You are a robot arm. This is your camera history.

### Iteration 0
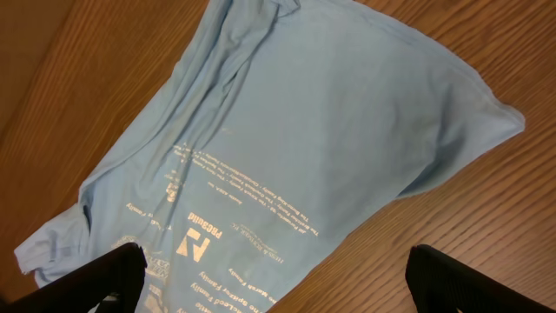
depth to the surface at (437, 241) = 33 cm.
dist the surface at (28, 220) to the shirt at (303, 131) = 52 cm.
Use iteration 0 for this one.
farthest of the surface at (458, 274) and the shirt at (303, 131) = The shirt at (303, 131).

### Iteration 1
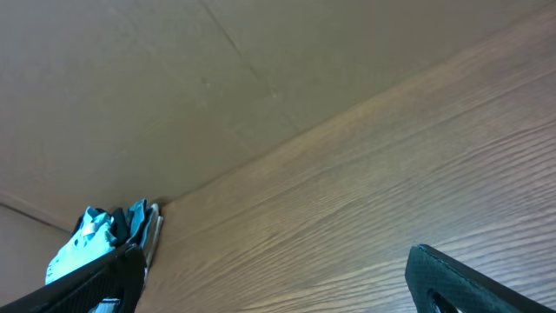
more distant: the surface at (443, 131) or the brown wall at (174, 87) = The brown wall at (174, 87).
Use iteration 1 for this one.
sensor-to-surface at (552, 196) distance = 34 cm.
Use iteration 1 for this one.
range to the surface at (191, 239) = 69 cm.
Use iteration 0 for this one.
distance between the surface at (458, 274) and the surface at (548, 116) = 32 cm.
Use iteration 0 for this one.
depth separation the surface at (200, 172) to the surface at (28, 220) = 11 cm.
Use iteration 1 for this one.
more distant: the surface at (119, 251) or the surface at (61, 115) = The surface at (61, 115).
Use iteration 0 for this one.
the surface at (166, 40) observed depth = 38 cm.
